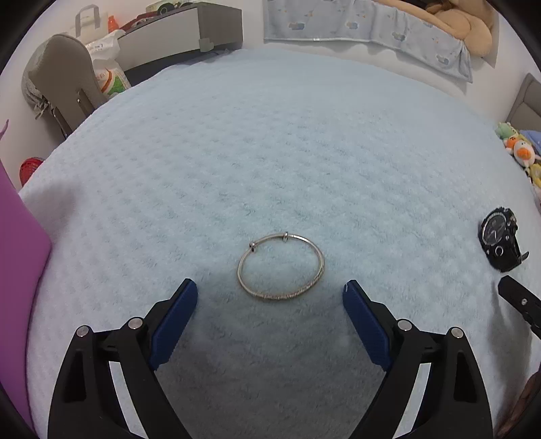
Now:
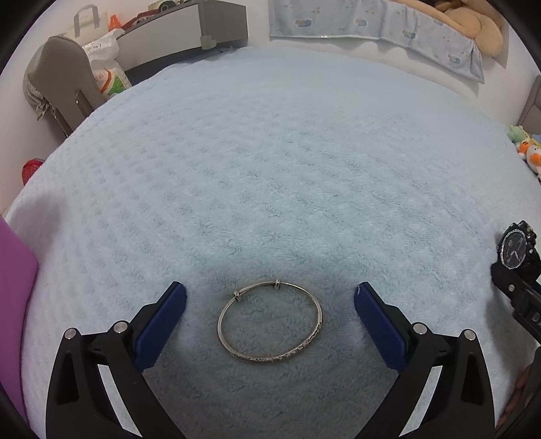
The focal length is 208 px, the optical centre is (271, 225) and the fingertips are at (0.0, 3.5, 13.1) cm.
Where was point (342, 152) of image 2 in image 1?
[333, 141]
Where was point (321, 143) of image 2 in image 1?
[315, 134]
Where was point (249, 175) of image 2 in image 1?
[257, 159]
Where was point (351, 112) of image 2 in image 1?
[341, 109]
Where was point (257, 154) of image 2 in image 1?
[262, 143]
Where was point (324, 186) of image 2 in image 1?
[319, 168]
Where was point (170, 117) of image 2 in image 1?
[178, 113]
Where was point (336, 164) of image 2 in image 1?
[328, 150]
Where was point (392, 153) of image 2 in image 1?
[377, 142]
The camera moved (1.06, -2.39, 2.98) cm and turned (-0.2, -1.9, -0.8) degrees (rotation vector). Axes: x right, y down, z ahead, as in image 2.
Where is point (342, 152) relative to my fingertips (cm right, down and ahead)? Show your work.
In image 1: (333, 141)
Lens distortion: too large to triangulate
Depth ≈ 17.5 cm
Right of the camera ≈ 6.5 cm
Down from the camera ≈ -6.7 cm
From the fingertips = (right, down, depth) − fingertips = (6.5, -6.7, 17.5) − (0.0, 3.5, 13.1) = (6.5, -10.2, 4.4) cm
If I closed now, would that point be between the fingertips? no
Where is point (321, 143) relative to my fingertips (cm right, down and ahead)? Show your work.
In image 1: (315, 134)
Lens distortion: too large to triangulate
Depth ≈ 18.3 cm
Right of the camera ≈ 4.8 cm
Down from the camera ≈ -7.8 cm
From the fingertips = (right, down, depth) − fingertips = (4.8, -7.8, 18.3) − (0.0, 3.5, 13.1) = (4.8, -11.3, 5.2) cm
If I closed now, would that point be between the fingertips? no
